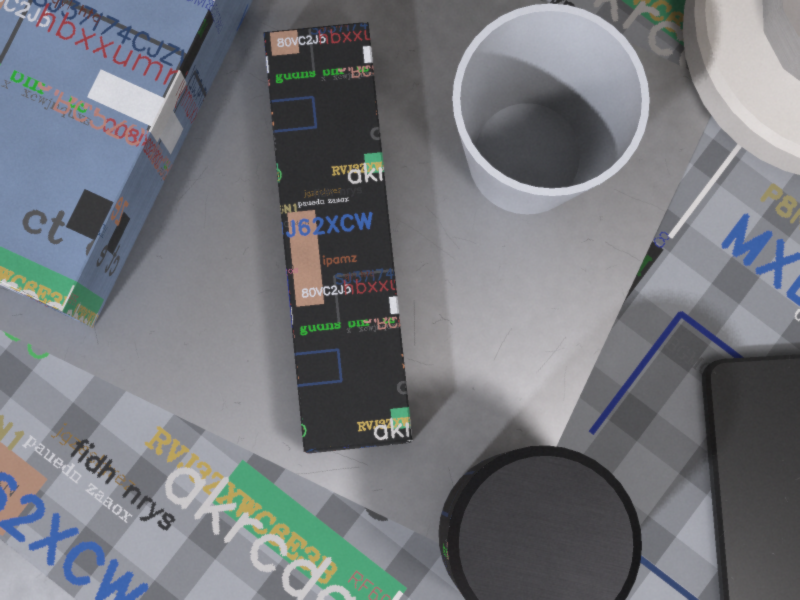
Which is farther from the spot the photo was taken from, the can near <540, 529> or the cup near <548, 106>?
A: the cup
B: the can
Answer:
A
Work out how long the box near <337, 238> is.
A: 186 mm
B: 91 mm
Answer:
A
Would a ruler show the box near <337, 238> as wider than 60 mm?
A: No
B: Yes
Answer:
A
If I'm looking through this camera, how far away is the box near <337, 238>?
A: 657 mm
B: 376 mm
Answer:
A
